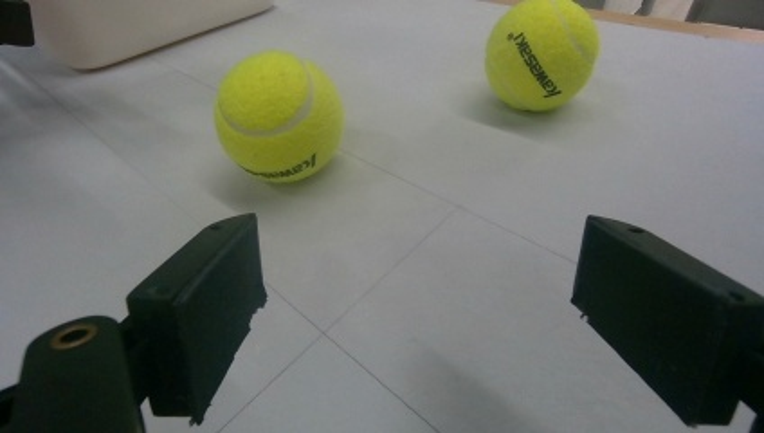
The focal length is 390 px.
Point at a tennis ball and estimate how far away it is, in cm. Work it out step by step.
Position in the image: (280, 118)
Opposite edges: (279, 51), (279, 181)
Apparent span = 181 - 51 = 130 px
True span ≈ 6.4 cm
Distance from the camera = focal length × true span / apparent span = 390 × 6.4 / 130 = 19.2 cm
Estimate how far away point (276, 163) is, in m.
0.190
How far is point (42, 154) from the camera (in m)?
0.264
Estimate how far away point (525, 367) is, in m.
0.139
